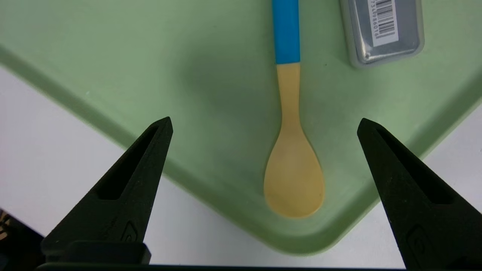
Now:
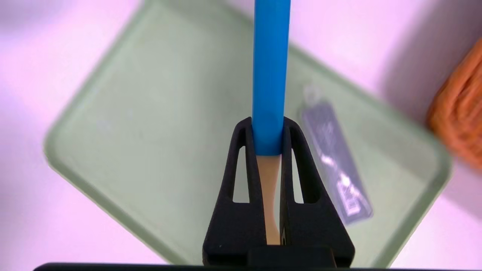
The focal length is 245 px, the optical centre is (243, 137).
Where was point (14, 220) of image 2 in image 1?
out of view
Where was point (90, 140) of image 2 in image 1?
out of view
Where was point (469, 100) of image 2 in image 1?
out of view
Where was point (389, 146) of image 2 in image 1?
out of view
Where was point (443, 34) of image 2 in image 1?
out of view
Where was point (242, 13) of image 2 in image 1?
out of view
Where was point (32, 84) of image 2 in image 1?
out of view
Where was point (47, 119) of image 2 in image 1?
out of view
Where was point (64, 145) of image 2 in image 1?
out of view
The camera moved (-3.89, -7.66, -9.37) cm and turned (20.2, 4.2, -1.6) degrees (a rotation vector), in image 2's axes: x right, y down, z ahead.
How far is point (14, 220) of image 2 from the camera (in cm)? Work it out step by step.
Match in image 1: out of view, so can't triangulate
Depth ≈ 28.6 cm
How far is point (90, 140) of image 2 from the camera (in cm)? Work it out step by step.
Match in image 1: out of view, so can't triangulate
Depth ≈ 28.5 cm
